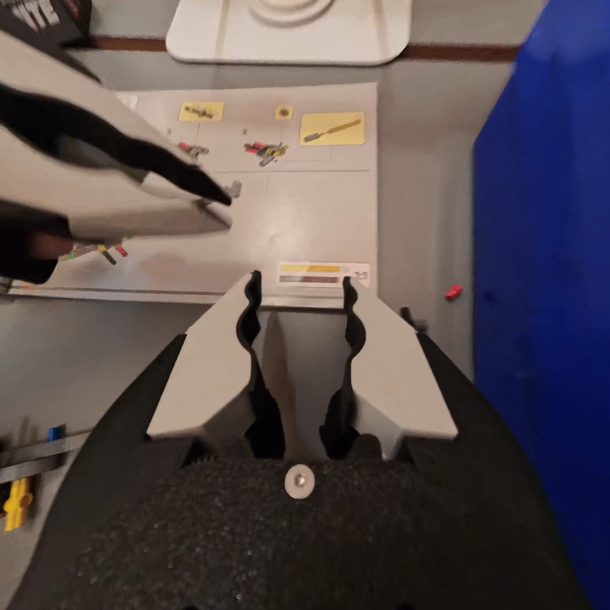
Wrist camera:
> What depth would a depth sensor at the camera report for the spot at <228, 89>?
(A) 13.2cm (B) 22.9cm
B
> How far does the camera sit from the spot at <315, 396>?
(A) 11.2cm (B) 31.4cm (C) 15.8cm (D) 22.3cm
C
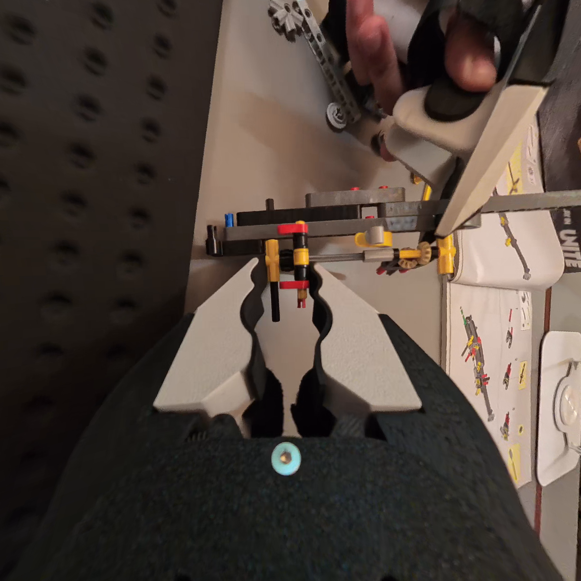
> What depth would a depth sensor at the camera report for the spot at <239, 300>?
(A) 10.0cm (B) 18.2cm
A
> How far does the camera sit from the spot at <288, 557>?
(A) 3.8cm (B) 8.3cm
A
